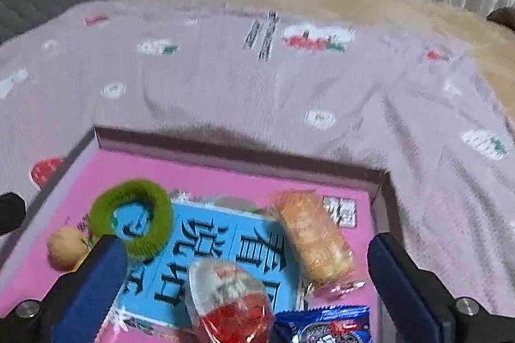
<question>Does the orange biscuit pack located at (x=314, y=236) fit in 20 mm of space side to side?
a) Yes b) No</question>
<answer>b</answer>
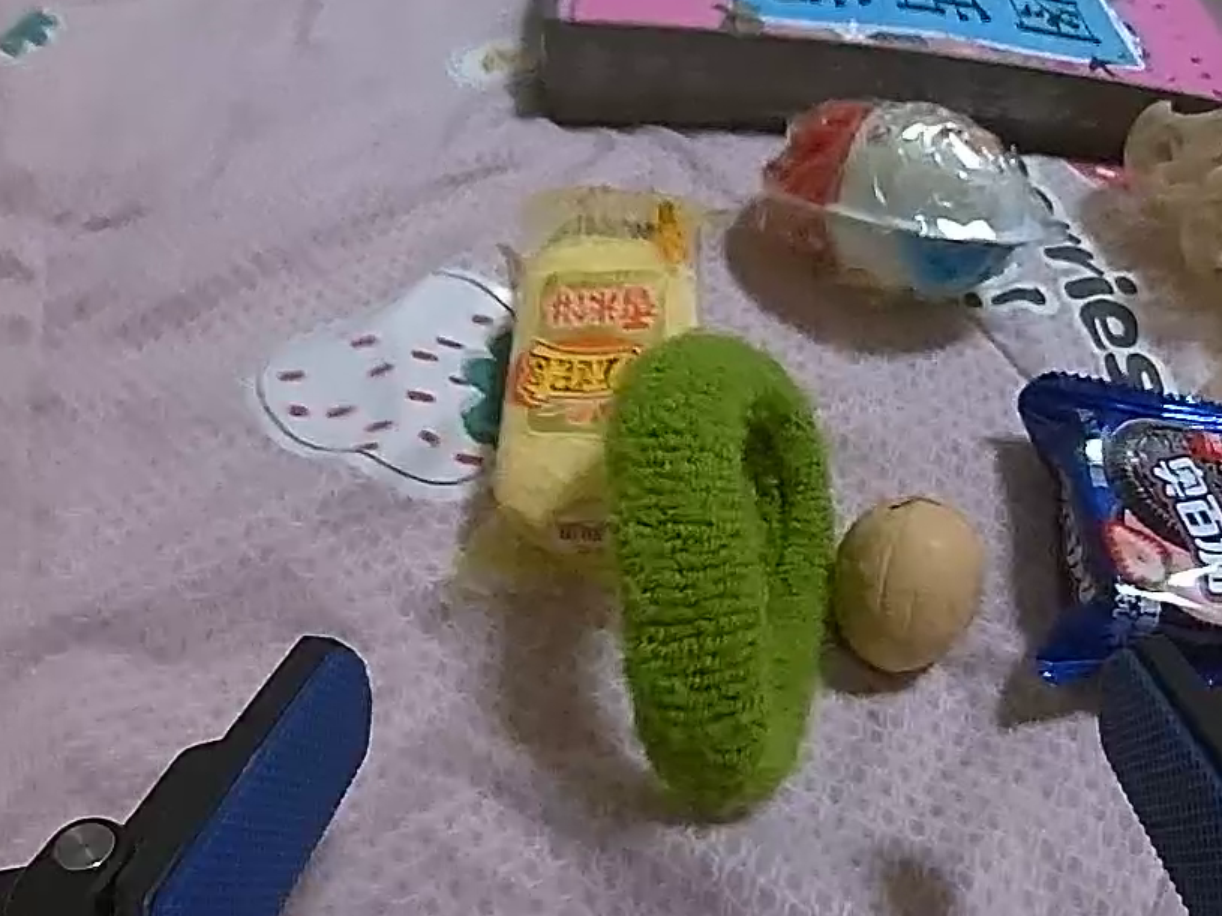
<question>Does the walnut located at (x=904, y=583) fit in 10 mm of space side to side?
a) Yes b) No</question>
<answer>b</answer>
